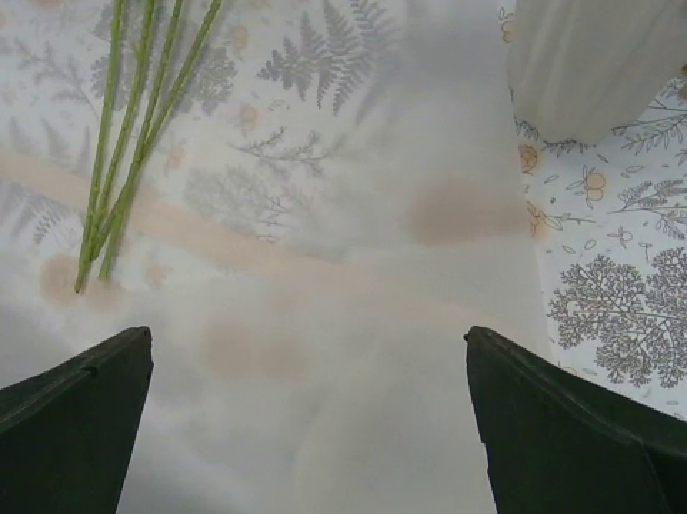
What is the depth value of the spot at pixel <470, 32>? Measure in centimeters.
Roughly 36.0 centimeters from the viewpoint.
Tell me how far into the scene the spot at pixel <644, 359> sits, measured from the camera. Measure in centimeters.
Its depth is about 32.7 centimeters.
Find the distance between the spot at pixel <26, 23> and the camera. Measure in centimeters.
Roughly 43.9 centimeters.
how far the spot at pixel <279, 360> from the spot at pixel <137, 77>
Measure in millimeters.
About 231 millimeters apart.
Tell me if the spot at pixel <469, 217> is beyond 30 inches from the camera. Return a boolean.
False
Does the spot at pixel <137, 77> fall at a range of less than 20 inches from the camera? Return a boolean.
True
